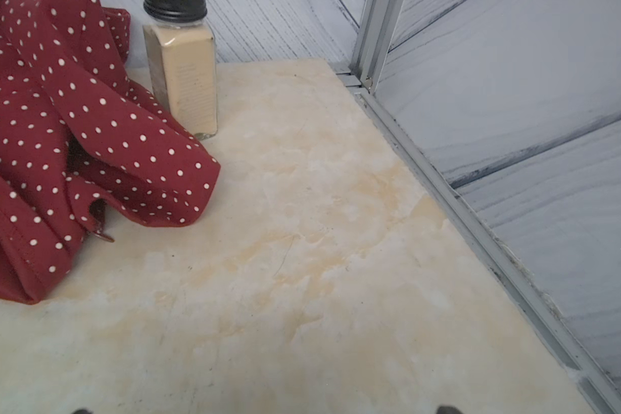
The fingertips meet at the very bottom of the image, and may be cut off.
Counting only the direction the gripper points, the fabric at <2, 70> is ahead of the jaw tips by 153 millimetres.
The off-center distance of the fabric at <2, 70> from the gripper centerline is 162 millimetres left.
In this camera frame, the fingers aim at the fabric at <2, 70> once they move up.
